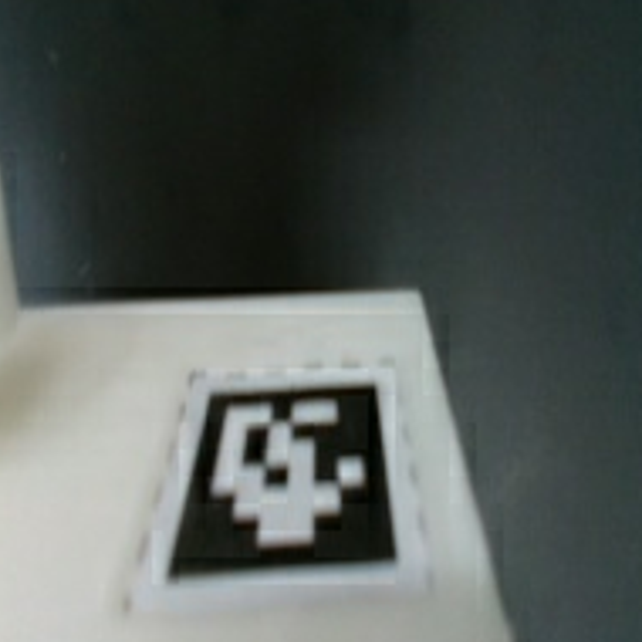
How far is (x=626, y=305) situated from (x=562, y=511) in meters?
0.036

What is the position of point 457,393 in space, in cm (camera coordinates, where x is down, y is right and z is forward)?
(1.1, 3.6, 13.7)

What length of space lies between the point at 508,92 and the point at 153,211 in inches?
3.27

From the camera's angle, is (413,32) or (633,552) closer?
(413,32)

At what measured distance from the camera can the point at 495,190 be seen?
0.410 feet

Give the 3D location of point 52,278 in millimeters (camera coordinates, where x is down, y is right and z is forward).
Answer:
(-6, -64, 131)

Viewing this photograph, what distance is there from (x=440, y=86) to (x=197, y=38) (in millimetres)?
54

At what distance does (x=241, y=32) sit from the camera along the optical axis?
118 mm

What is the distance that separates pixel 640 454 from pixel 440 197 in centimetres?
7.0

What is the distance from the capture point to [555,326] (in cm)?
13.2

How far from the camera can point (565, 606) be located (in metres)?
0.152

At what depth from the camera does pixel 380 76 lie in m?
0.119

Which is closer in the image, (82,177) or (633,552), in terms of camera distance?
(82,177)

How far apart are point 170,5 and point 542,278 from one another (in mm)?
93

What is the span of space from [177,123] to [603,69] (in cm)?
9.6

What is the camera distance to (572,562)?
14.8 cm

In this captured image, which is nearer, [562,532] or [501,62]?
[501,62]

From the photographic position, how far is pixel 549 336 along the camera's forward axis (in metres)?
0.133

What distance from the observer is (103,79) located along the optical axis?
12.0 centimetres

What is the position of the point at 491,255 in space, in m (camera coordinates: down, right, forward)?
(-0.009, 0.042, 0.128)

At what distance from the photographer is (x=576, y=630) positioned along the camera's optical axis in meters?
0.154
